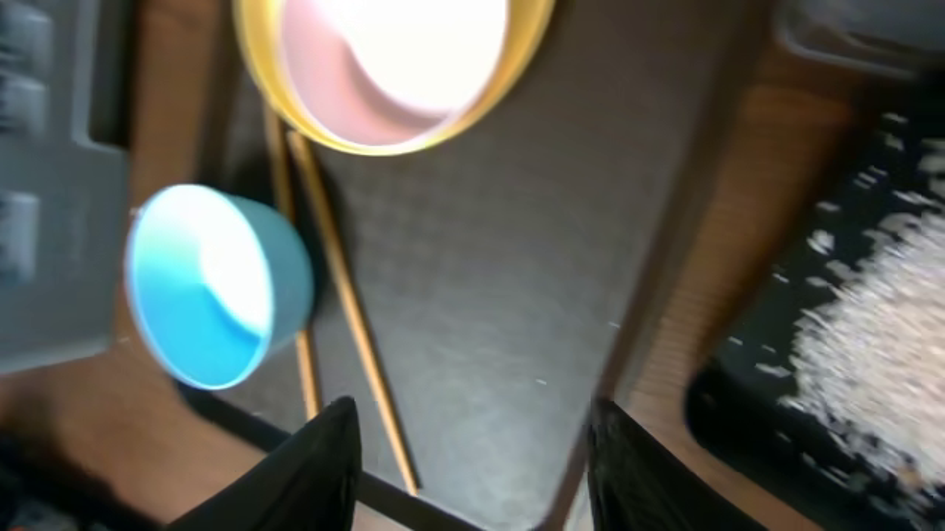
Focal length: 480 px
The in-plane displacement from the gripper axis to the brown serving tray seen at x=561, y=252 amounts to 5.0 cm right and 3.2 cm down.
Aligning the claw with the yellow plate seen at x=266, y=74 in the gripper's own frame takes 12.1 cm left and 5.6 cm up.
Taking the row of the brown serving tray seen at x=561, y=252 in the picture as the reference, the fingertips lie below it.
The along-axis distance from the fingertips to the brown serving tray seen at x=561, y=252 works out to 16.7 cm.
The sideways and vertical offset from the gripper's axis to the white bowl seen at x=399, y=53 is 4.0 cm left and 6.7 cm up.
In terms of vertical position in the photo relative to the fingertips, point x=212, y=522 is further down.
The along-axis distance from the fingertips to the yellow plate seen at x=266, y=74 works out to 23.2 cm.
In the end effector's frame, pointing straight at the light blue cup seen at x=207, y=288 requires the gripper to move down.
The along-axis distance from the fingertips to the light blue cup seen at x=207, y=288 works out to 22.5 cm.
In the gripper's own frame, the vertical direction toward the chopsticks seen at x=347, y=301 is down.
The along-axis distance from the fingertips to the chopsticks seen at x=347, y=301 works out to 19.2 cm.
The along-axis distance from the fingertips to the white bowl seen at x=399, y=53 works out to 22.3 cm.
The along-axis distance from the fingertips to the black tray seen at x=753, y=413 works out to 11.6 cm.
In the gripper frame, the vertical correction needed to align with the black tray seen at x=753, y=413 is 9.8 cm down.
